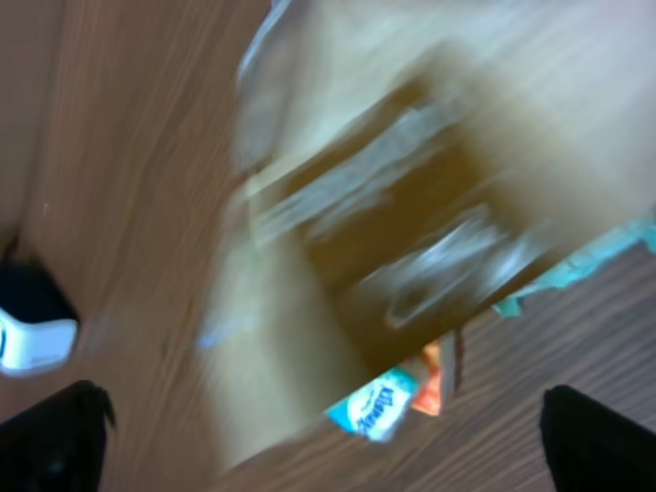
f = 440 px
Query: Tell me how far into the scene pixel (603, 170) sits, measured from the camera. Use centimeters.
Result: 18.2
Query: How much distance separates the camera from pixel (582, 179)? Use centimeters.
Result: 18.7
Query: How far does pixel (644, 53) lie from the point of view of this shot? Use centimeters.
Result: 16.5
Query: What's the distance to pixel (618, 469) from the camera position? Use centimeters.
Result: 7.0
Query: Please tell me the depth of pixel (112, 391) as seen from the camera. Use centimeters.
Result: 49.8
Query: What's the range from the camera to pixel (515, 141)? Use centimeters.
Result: 19.8
